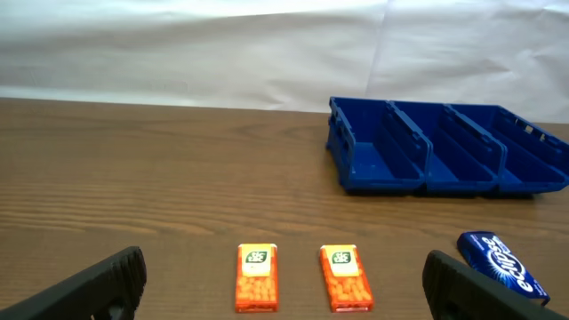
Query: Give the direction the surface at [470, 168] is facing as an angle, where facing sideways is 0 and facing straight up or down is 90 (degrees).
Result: 1 deg.
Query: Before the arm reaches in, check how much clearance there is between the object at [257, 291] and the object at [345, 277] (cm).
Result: 4 centimeters.
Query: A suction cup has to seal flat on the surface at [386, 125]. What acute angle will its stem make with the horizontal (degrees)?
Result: 1 deg.
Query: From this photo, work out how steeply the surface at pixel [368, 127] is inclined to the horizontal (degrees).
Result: 88 deg.
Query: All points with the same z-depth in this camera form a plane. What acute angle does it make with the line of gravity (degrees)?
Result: 33 deg.
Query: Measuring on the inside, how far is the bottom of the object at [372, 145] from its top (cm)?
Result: 8 centimeters.
